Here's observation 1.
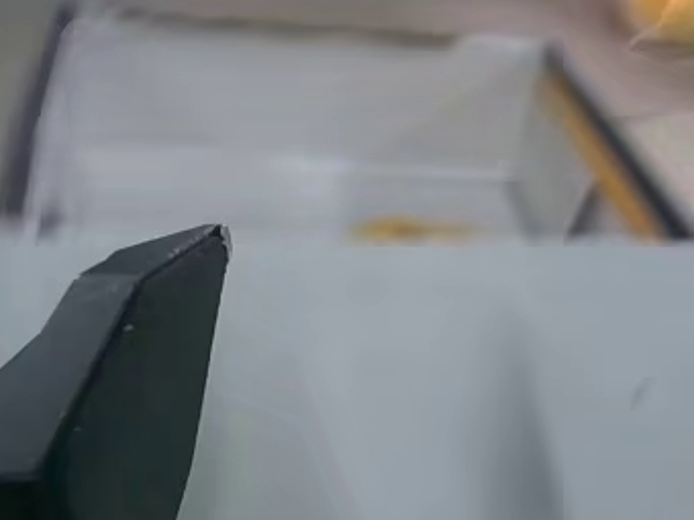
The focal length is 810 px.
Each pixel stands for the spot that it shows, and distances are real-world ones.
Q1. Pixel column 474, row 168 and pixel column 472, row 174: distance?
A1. 0.3 centimeters.

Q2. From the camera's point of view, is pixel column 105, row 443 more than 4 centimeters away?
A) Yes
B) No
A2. A

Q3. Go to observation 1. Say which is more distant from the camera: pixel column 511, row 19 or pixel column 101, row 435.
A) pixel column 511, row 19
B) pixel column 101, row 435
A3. A

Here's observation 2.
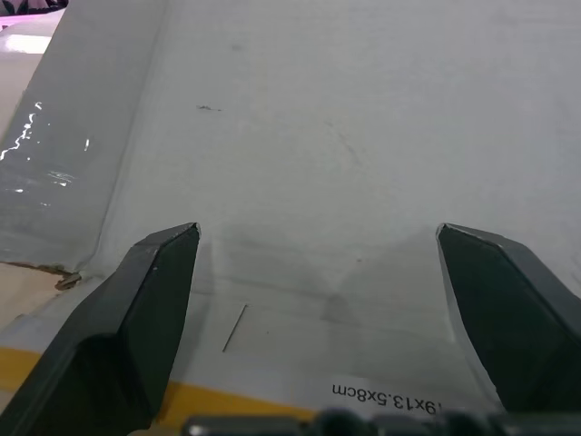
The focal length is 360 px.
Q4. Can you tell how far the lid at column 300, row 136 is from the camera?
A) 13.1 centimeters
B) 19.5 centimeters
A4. A

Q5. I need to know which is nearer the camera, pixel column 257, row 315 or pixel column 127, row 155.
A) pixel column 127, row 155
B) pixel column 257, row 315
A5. B

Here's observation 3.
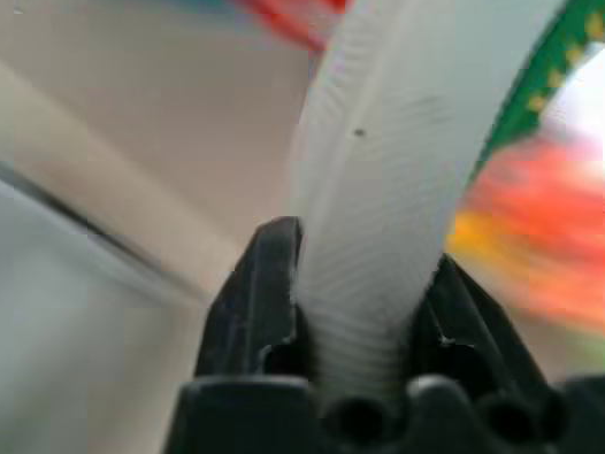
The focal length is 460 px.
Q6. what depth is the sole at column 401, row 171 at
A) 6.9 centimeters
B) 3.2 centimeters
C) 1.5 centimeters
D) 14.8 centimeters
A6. A

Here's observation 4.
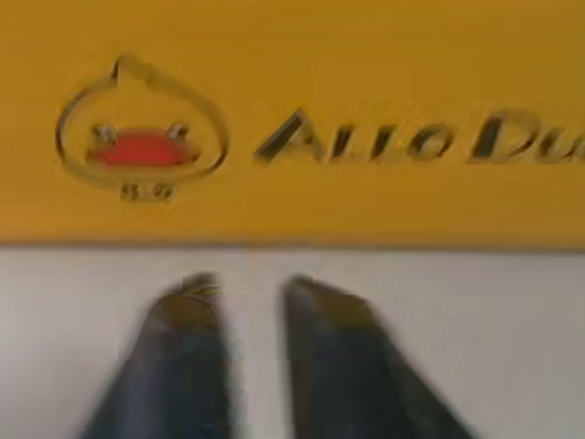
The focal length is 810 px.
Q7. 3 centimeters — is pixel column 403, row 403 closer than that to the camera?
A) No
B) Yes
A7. A

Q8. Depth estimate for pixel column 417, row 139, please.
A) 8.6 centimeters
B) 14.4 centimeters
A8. B

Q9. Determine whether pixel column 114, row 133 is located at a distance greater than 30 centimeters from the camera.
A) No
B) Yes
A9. A

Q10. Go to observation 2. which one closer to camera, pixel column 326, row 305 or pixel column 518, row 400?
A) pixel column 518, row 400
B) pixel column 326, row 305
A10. A

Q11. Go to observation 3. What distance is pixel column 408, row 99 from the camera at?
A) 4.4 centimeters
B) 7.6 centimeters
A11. B

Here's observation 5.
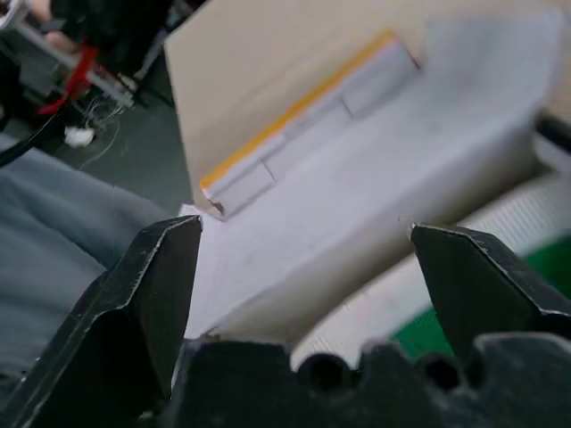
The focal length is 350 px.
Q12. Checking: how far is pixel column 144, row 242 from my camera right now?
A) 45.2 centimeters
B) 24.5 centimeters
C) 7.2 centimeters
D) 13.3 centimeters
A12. C

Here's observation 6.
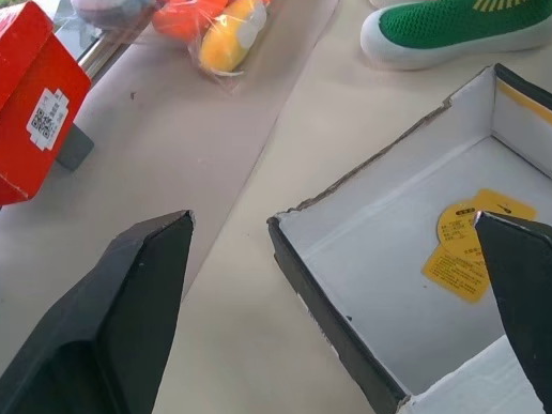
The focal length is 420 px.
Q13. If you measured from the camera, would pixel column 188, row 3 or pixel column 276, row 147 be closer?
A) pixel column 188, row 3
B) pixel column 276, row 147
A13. B

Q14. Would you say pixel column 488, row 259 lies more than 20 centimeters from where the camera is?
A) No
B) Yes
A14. A

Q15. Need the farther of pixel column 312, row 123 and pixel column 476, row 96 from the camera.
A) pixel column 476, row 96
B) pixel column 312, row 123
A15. B

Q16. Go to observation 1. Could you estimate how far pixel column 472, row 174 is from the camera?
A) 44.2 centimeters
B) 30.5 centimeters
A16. B

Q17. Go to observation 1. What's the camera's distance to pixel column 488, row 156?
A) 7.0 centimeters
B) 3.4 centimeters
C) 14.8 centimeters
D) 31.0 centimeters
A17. D

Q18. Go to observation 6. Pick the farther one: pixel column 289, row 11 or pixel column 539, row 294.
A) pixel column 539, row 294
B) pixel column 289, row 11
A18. B

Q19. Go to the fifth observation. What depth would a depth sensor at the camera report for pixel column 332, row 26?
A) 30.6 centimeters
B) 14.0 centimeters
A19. A

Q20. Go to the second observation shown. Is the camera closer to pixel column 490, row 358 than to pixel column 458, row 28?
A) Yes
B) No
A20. A

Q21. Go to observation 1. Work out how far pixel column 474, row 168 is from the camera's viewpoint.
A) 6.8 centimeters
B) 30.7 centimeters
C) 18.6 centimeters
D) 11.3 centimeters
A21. B

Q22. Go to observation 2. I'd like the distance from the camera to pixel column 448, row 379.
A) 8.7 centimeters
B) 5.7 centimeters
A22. A

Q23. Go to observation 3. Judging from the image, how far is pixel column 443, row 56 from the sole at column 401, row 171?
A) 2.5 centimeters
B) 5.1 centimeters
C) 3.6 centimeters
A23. A

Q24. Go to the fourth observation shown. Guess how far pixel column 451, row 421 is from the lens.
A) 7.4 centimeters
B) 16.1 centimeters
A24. A

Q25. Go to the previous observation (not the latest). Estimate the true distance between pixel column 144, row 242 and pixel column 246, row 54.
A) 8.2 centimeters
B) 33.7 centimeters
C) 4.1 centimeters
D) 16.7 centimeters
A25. B

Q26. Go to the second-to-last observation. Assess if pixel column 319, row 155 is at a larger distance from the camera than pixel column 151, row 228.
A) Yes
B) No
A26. A

